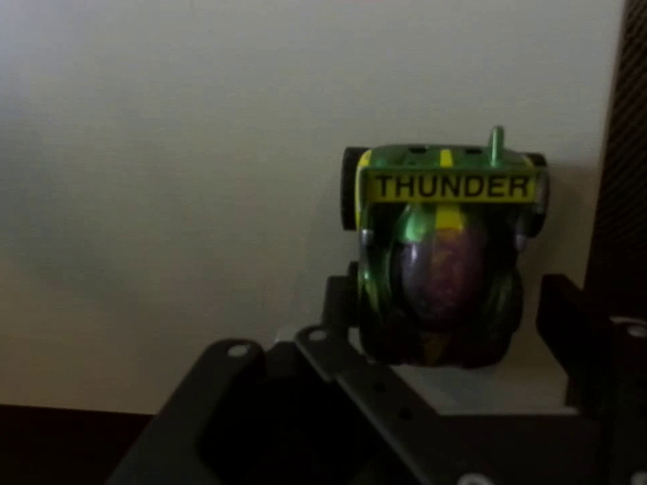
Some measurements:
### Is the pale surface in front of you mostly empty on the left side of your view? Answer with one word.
Yes

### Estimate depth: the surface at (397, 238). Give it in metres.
Somewhere near 0.135 m.

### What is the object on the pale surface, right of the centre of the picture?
A green and yellow toy car

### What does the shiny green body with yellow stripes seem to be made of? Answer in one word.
Plastic

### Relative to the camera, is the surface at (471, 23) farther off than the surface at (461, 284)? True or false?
true

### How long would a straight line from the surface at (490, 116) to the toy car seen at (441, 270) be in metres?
Best guess: 0.068 m.

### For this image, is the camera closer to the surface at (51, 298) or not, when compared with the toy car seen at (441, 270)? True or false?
false

